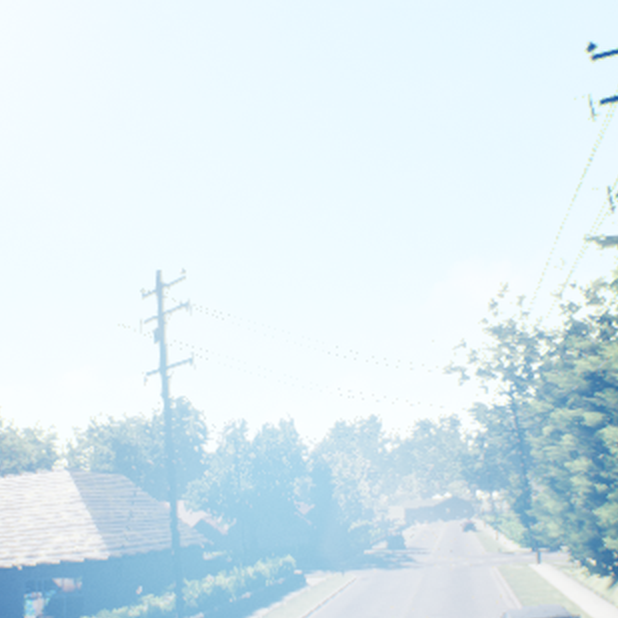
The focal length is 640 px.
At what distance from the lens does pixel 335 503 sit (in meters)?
60.5

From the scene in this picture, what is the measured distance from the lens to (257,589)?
31654 millimetres

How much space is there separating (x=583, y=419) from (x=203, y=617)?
59.8 ft

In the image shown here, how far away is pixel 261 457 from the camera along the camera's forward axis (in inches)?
2440

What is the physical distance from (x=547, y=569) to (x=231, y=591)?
63.4ft

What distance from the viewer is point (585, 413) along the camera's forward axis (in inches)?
1109

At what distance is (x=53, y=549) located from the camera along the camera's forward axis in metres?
24.7

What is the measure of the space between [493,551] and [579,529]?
91.2 ft

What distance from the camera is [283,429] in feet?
194

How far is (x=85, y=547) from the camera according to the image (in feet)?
80.1

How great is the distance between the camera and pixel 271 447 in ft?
194

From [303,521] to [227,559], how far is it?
12.9 m

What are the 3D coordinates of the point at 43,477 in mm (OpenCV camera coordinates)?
(-13461, 8658, 30456)

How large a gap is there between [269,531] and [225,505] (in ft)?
23.6

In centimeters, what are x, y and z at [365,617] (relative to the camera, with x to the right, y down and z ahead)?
(231, 1303, 2531)

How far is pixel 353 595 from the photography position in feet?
107

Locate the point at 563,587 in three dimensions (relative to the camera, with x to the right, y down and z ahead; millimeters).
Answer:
(11619, 13021, 28725)

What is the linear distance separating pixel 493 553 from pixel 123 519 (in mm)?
34537
